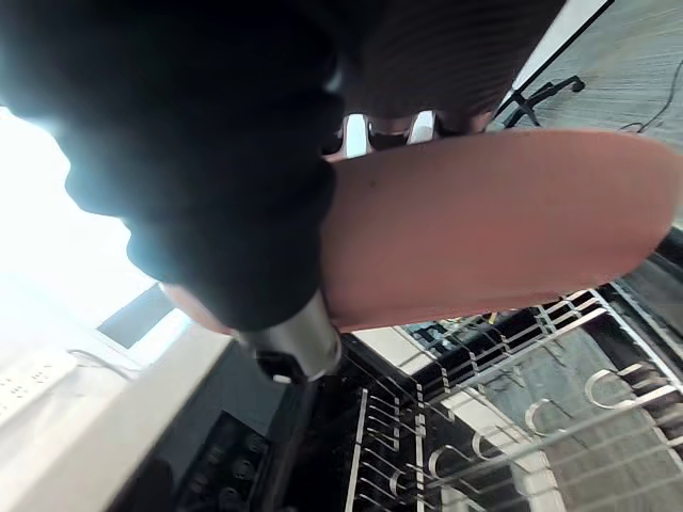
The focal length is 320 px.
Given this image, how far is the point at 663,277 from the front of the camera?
0.646 ft

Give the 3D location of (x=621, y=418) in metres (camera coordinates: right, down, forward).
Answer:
(0.180, 0.093, 0.199)

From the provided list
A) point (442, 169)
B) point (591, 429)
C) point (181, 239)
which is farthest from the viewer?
point (591, 429)

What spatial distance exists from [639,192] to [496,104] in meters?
0.040

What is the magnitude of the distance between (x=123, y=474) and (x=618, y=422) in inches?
11.65

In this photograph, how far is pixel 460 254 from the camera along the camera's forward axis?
0.276 feet

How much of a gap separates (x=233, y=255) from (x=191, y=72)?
0.099 feet

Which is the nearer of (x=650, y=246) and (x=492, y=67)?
(x=492, y=67)

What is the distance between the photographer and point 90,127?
0.048 metres

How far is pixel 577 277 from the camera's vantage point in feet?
0.312

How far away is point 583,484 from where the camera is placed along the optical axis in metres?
0.201

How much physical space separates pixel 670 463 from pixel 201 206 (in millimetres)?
263

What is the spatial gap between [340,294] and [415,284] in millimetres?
20

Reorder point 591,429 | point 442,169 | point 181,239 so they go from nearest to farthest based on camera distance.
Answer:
point 181,239 < point 442,169 < point 591,429

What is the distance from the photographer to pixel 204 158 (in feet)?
0.162

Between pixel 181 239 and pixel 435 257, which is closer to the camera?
pixel 181 239

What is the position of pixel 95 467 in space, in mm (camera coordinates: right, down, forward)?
(-131, 109, 177)

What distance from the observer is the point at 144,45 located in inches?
1.65

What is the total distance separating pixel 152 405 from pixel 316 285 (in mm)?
194

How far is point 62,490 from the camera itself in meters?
0.166

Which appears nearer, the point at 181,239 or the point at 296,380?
the point at 181,239

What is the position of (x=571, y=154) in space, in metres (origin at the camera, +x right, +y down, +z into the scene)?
(0.058, -0.028, 0.078)

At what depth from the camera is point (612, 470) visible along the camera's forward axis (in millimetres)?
192
